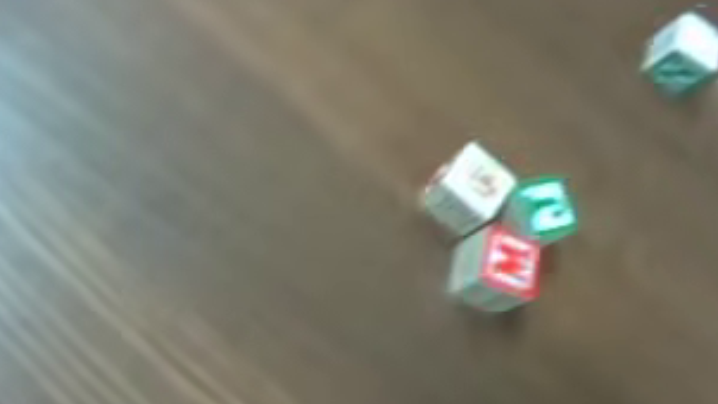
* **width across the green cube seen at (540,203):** 35mm
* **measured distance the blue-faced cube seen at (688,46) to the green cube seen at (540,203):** 160mm
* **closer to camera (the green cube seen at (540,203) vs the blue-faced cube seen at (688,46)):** the green cube
